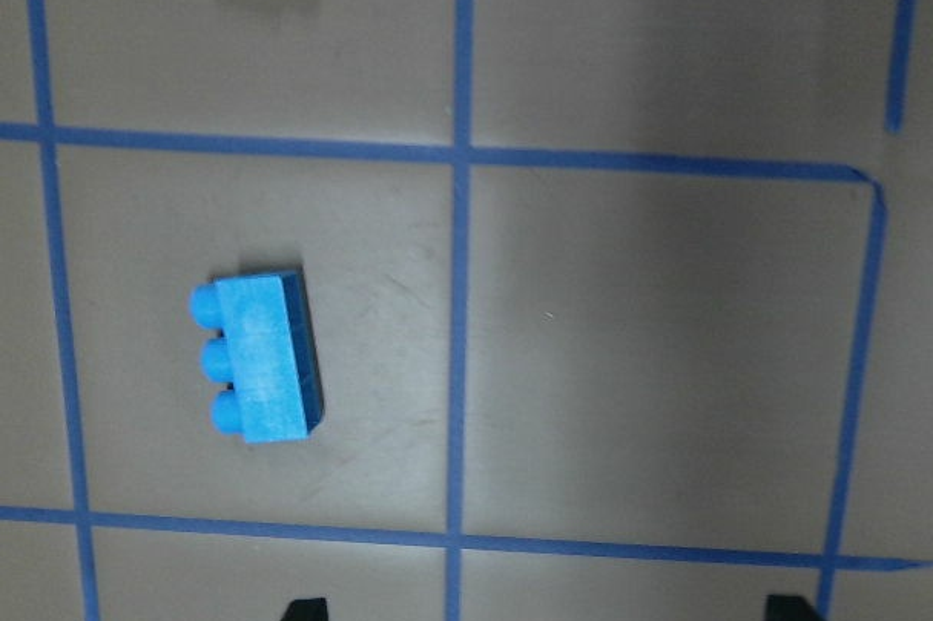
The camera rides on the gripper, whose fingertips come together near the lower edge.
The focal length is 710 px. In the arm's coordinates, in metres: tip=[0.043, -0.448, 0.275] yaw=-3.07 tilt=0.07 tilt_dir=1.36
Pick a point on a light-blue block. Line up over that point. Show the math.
Light-blue block: at (264, 356)
Where the gripper would land: (527, 361)
Error right in the picture ≈ -0.150 m
Error up in the picture ≈ 0.013 m
Picture right, in the arm's axes = (cos(yaw), sin(yaw)) = (cos(-3.07), sin(-3.07)) = (-0.997, -0.072)
Picture up, in the arm's axes = (-sin(yaw), cos(yaw)) = (0.072, -0.997)
Move = error right × picture right + error up × picture up = -0.150 × (-0.997, -0.072) + 0.013 × (0.072, -0.997) = (0.150, -0.002) m
Target = tip + move = (0.043, -0.448) + (0.150, -0.002) = (0.193, -0.450) m
Distance to move = √(0.150² + (-0.002)²) = 0.150 m
Already lined up (within 0.02 m)? 0.150 ≥ 0.02, so no
